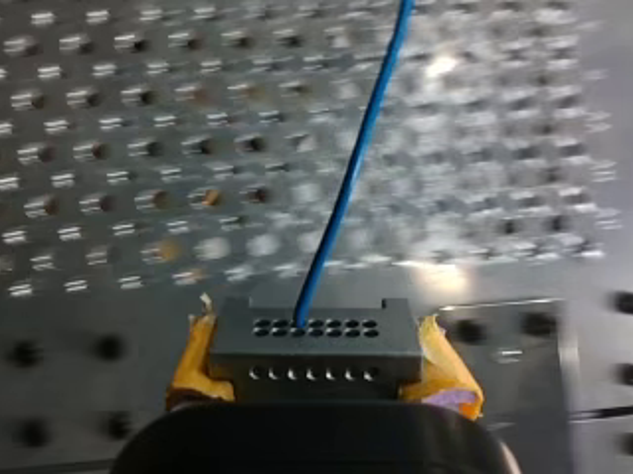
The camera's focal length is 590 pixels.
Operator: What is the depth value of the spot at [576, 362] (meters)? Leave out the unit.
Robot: 0.246
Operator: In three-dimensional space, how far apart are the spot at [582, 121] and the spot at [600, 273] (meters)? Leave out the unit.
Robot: 0.063
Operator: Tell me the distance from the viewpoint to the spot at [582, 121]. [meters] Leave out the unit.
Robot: 0.249
